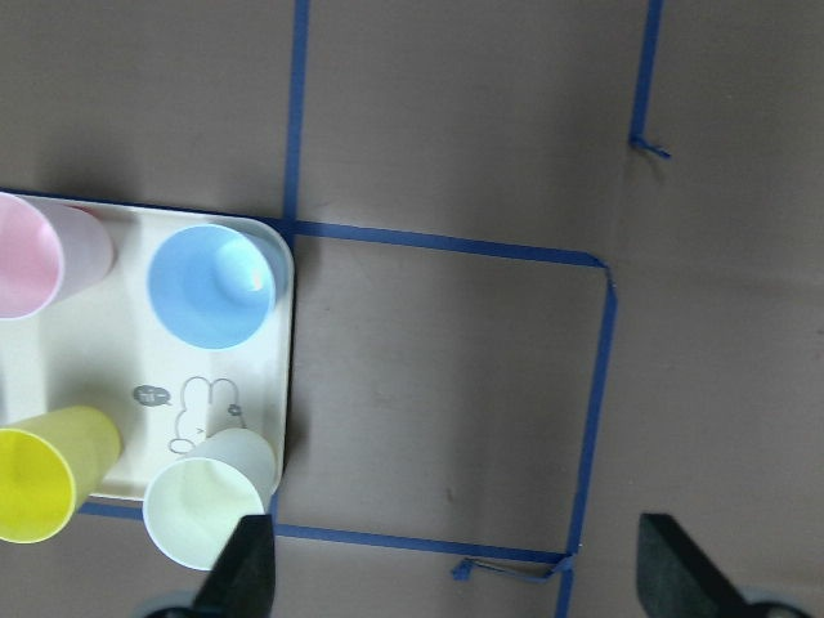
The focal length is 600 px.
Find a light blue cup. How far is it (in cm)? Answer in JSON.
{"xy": [210, 271], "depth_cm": 42.4}
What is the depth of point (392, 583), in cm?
47.9
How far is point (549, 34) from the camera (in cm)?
41.0
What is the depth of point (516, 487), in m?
0.47
